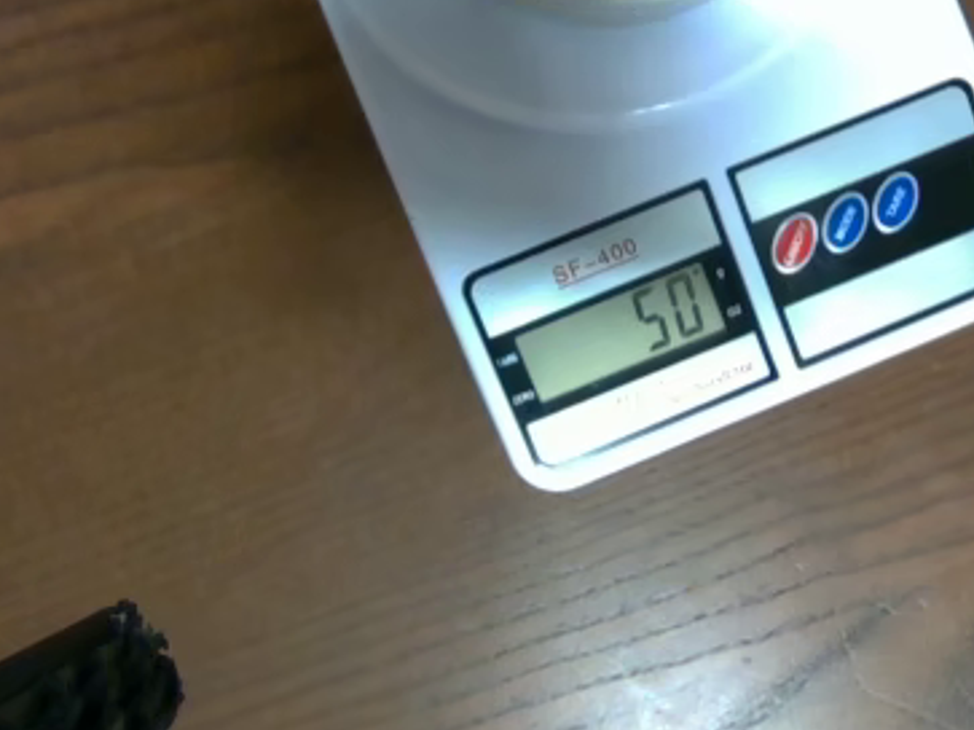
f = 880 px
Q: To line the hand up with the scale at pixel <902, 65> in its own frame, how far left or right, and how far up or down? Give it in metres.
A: right by 0.082, then up by 0.042
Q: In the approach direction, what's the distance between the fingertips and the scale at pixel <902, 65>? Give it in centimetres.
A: 16.3
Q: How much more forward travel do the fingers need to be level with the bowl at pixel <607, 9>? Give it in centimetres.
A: 12.5
